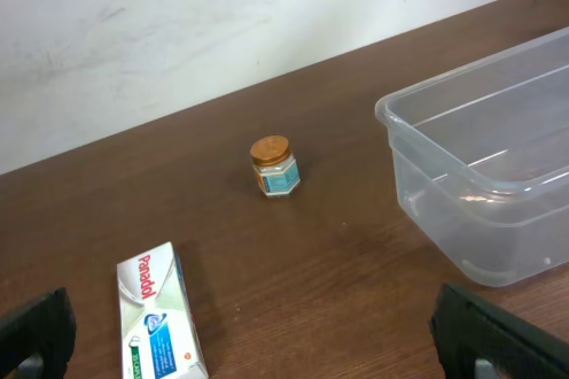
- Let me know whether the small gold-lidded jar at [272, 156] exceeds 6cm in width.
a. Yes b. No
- b
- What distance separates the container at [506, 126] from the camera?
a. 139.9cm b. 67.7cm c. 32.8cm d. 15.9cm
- c
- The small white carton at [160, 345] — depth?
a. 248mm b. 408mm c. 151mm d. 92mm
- a
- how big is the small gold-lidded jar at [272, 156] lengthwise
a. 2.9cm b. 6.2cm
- b
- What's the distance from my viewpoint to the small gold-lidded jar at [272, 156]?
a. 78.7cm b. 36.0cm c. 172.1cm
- b
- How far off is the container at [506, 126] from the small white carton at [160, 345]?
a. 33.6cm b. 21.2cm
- a
